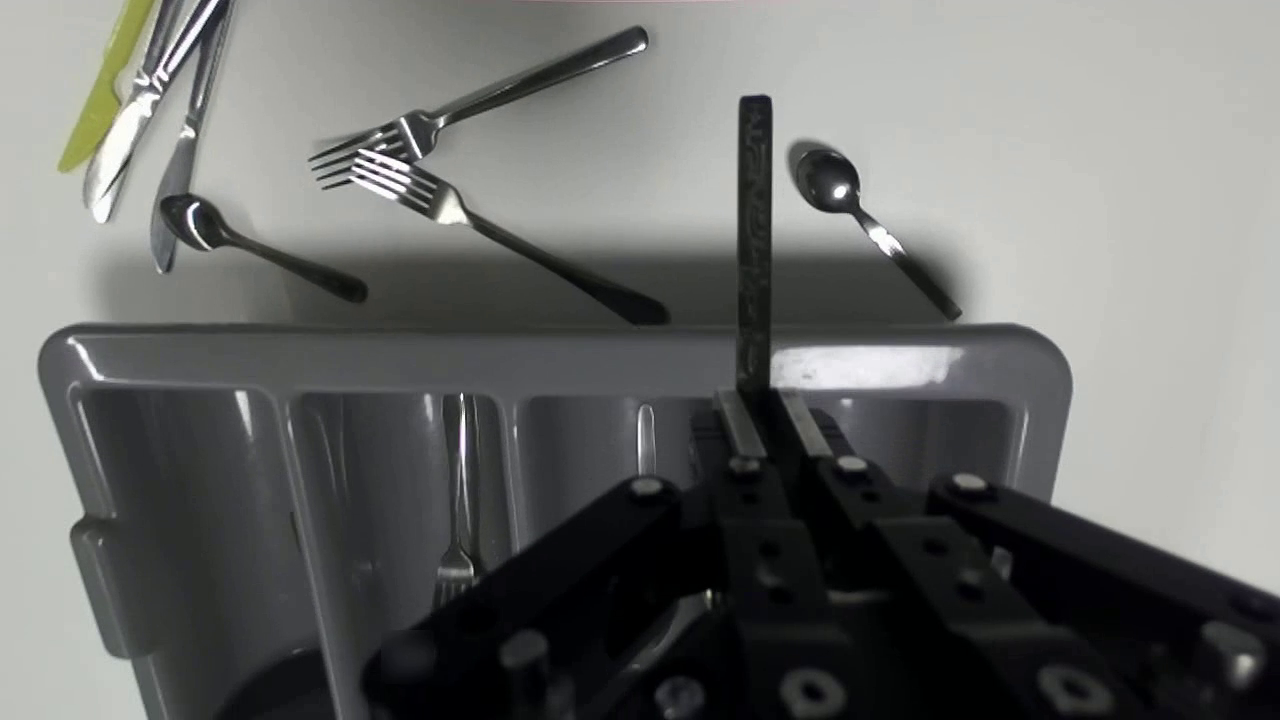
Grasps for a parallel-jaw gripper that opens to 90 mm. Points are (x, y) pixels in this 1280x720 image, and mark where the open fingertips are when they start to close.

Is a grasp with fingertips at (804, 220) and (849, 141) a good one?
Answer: Yes

